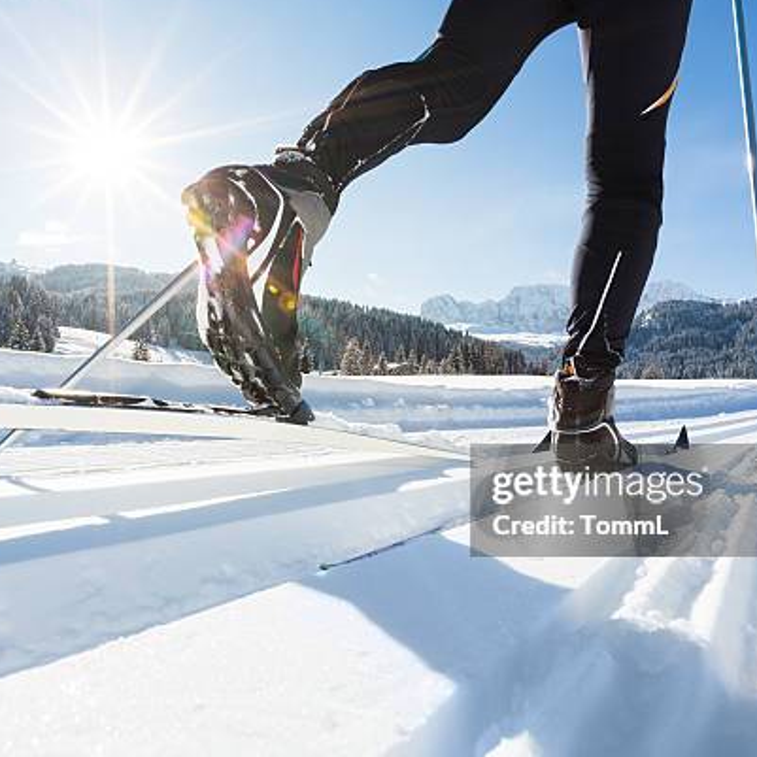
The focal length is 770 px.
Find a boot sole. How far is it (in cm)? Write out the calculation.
Position in the image: (236, 310)
Edges: (193, 187), (284, 420)
Size in the image = √((284 − 193)² + (420 − 187)²) = 250 px
Actual size ≈ 31.6 cm
Depth = focal length × actual size / size in the image = 770 × 31.6 / 250 = 97.3 cm
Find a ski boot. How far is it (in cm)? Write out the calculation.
Position in the image: (259, 270)
Edges: (257, 408), (259, 167)
Size in the image = √((259 − 257)² + (408 − 167)²) = 241 px
Actual size ≈ 30.8 cm
Depth = focal length × actual size / size in the image = 770 × 30.8 / 241 = 98.4 cm
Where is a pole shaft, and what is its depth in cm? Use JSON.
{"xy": [106, 348], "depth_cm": 115.8}
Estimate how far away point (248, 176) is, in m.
0.980
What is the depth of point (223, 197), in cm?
97.6
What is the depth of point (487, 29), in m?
1.012
